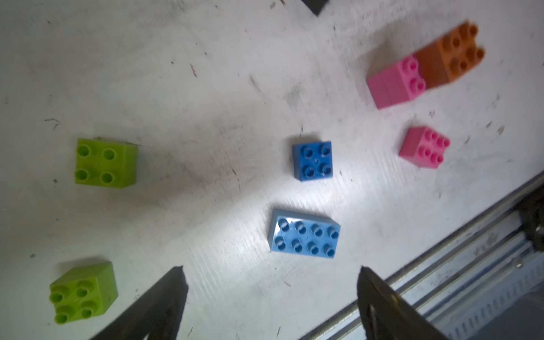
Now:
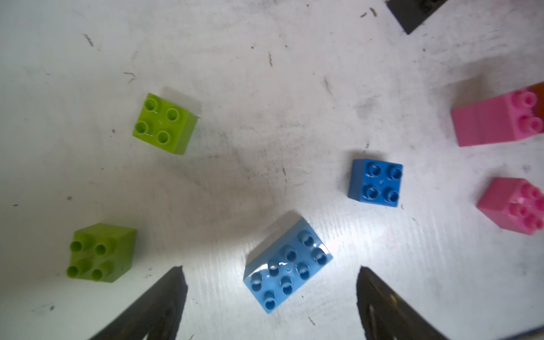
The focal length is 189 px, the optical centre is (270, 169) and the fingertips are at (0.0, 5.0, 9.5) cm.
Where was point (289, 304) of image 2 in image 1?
[266, 277]
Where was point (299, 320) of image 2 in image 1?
[277, 286]
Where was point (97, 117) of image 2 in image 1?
[32, 172]
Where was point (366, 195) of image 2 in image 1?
[305, 175]
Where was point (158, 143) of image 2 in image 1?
[104, 184]
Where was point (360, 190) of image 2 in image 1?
[300, 171]
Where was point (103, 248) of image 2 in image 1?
[84, 290]
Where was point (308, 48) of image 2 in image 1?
[227, 50]
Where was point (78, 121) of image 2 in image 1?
[13, 181]
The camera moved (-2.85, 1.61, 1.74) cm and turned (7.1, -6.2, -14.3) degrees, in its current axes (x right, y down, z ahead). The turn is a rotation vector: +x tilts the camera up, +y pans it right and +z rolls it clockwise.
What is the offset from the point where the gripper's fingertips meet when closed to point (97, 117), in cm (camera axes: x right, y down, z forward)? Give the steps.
Same point in image 1: (32, 172)
Lens distortion: small, but non-square pixels can throw off triangulation
Depth by eye ≈ 15.2 cm
Right of the camera ≈ -14.0 cm
Down from the camera ≈ -4.0 cm
Offset = (right, down, depth) − fingertips = (-14.0, -4.0, 15.2) − (0.0, 5.0, 9.5) = (-14.0, -9.0, 5.7) cm
If I closed now, would that point be between the fingertips? no
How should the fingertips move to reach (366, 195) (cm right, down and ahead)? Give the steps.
Same point in image 1: (305, 175)
Lens distortion: small
With the camera's turn undone = (305, 175) rotated by (-7.1, 6.2, 14.3) degrees = (321, 210)
Parallax in x = 321 − 366 = -45 px
Pixels from centre = 321 − 270 = 51 px
Depth = (focal length × move right − pixels from centre × move ahead) ÷ parallax = (189 × (-2.85) − 51 × 1.74) ÷ (-45) = (-538.65 − 88.74) ÷ (-45) = -627.39 ÷ (-45) = 13.9 cm
Right of the camera = (x − centre x) × depth ÷ focal length = (366 − 270) × 13.9 ÷ 189 = 7.1 cm
Down from the camera = (y − centre y) × depth ÷ focal length = (195 − 169) × 13.9 ÷ 189 = 1.9 cm
Offset = (right, down, depth) − fingertips = (7.1, 1.9, 13.9) − (0.0, 5.0, 9.5) = (7.1, -3.1, 4.4) cm
If I closed now, would that point be between the fingertips? no
